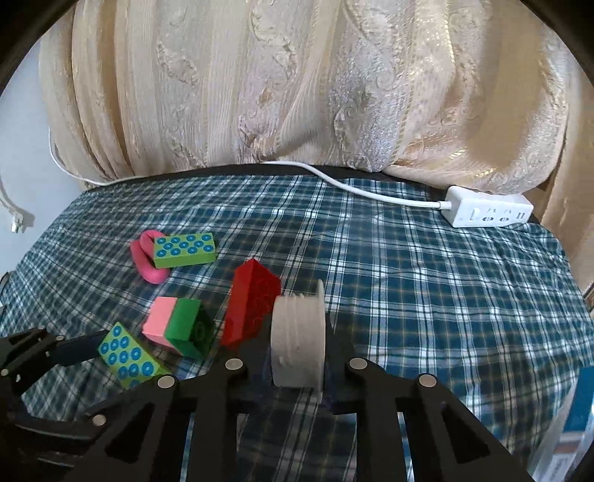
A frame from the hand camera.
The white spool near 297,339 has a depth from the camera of 9 cm.
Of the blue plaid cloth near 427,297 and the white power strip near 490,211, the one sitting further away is the white power strip.
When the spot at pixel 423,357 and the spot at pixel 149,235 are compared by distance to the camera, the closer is the spot at pixel 423,357.
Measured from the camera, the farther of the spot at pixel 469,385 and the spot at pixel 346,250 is the spot at pixel 346,250.
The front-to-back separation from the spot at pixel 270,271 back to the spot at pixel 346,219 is 5 cm.
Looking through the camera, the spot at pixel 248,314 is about 14 cm away.
